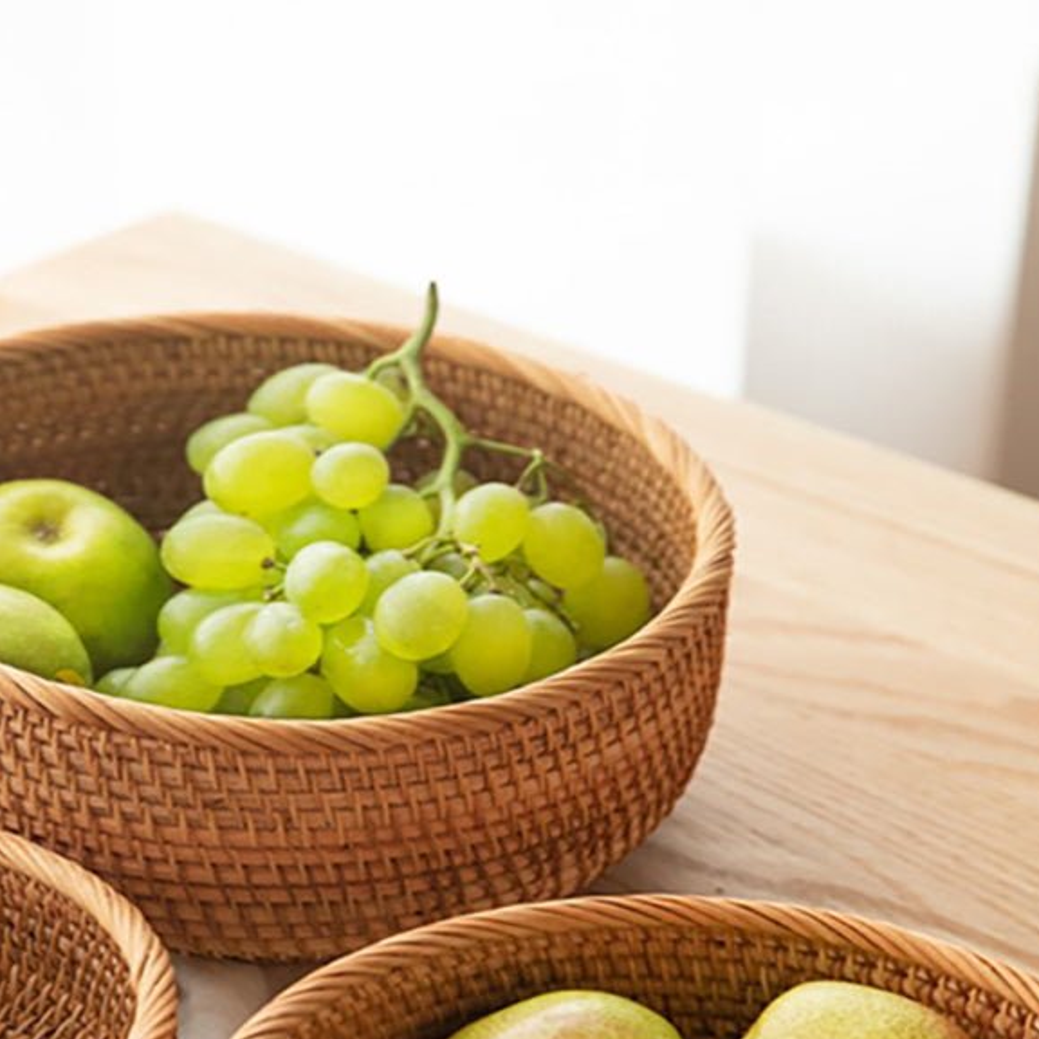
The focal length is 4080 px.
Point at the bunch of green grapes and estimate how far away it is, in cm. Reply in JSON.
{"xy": [368, 560], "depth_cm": 124.3}
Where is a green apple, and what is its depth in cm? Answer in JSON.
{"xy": [60, 560], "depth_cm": 128.0}
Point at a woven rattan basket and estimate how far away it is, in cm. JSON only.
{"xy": [228, 776], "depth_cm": 114.1}
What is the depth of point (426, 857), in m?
1.162
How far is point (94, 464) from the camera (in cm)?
139.4
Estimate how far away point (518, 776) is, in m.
1.160
